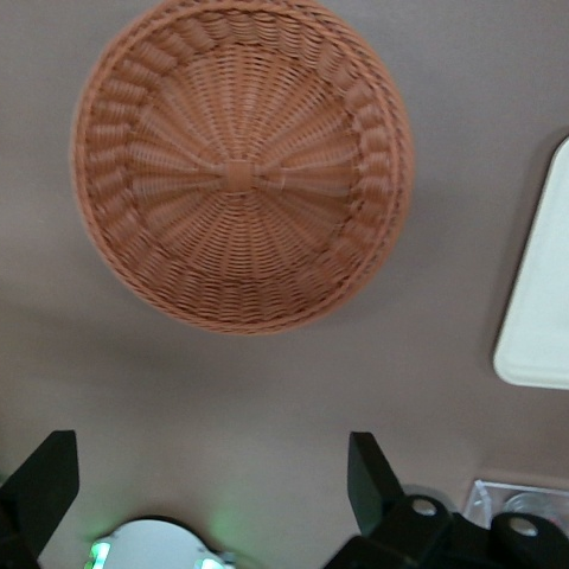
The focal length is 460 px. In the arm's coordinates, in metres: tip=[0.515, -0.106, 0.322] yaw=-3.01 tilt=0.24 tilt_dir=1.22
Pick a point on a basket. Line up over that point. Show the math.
Basket: pixel (243, 157)
Spot straight below the gripper: (271, 227)
Gap right in the image ~ -0.026 m
Gap up in the image ~ 0.067 m
Image right, in the arm's axes = (cos(yaw), sin(yaw)) = (cos(-3.01), sin(-3.01)) = (-0.991, -0.131)
Image up, in the arm's axes = (-sin(yaw), cos(yaw)) = (0.131, -0.991)
Move = gap right * image right + gap up * image up = -0.026 * (-0.991, -0.131) + 0.067 * (0.131, -0.991) = (0.035, -0.063) m
Target = tip + move = (0.515, -0.106) + (0.035, -0.063) = (0.550, -0.169) m
Length of the move = sqrt(0.035**2 + (-0.063)**2) = 0.072 m
Lined up already (within 0.02 m)? 0.072 >= 0.02, so no
